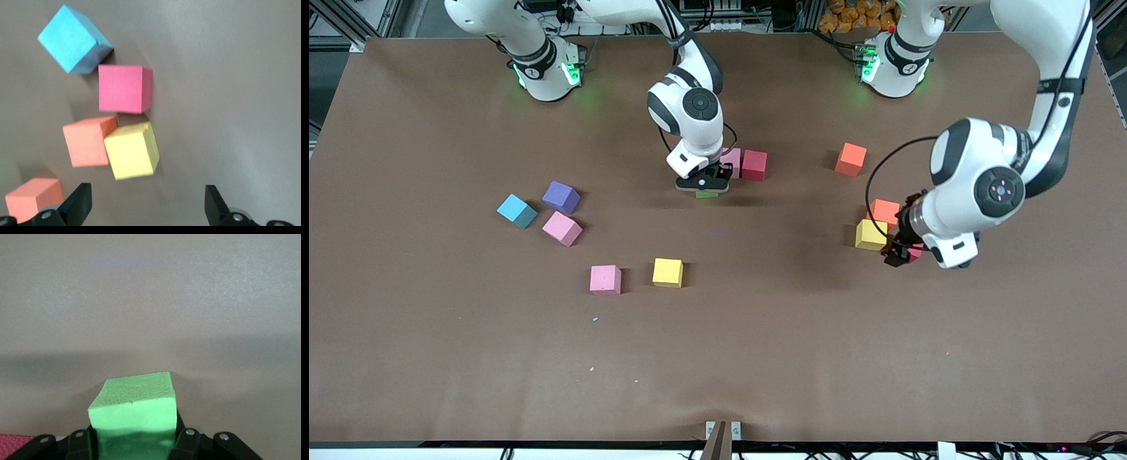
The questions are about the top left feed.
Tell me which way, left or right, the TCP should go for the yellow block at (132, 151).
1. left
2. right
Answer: 1. left
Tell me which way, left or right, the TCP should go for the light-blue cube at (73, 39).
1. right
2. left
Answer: 2. left
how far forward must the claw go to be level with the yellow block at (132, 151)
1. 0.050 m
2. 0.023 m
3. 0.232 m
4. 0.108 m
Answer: 4. 0.108 m
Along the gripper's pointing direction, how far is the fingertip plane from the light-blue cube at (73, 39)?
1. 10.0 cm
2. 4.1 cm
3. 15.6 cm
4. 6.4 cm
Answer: 1. 10.0 cm
